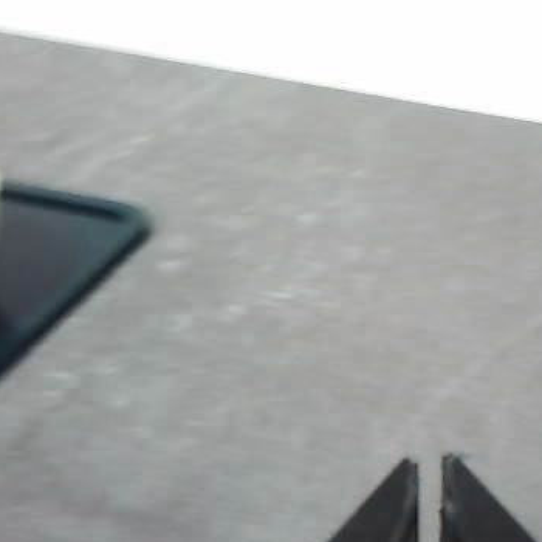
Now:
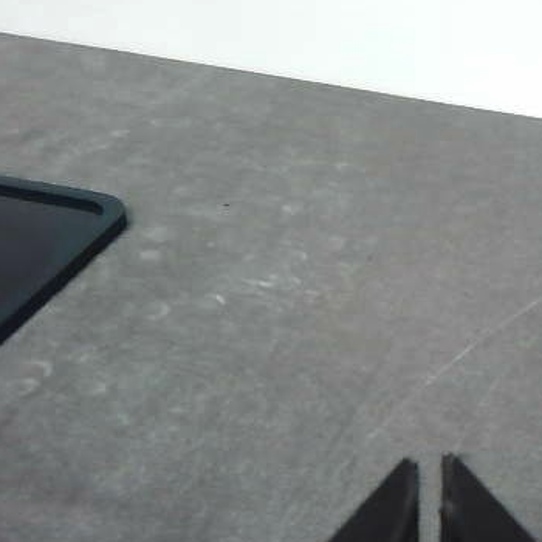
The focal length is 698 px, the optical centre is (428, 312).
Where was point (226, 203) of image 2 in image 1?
[245, 213]
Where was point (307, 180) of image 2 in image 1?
[324, 189]
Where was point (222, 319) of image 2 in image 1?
[240, 332]
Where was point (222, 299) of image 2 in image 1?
[240, 311]
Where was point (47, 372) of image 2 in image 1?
[70, 384]
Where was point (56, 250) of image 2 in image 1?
[80, 260]
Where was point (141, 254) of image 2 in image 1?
[163, 265]
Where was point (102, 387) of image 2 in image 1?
[124, 400]
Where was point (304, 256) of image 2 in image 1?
[320, 267]
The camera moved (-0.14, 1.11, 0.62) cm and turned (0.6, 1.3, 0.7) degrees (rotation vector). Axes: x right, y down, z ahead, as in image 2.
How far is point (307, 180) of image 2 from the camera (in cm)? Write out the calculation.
In image 1: (324, 189)
Lens distortion: small
Corrected for the turn = (324, 189) rotated by (-0.6, -1.3, -0.7) degrees = (306, 197)
Parallax in y = 197 − 180 = 17 px
Pixels from centre = 197 − 312 = -115 px
Depth = (focal length × move down − pixels from centre × move ahead) / parallax = (698 × 1.11 − (-115) × 0.62) / 17 = (774.78 − (-71.3)) / 17 = 846.08 / 17 = 49.8 cm
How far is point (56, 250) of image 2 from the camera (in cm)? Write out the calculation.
In image 1: (80, 260)
Lens distortion: small
Corrected for the turn = (80, 260) rotated by (-0.6, -1.3, -0.7) degrees = (60, 271)
Parallax in y = 271 − 250 = 21 px
Pixels from centre = 271 − 312 = -41 px
Depth = (focal length × move down − pixels from centre × move ahead) / parallax = (698 × 1.11 − (-41) × 0.62) / 21 = (774.78 − (-25.42)) / 21 = 800.2 / 21 = 38.1 cm
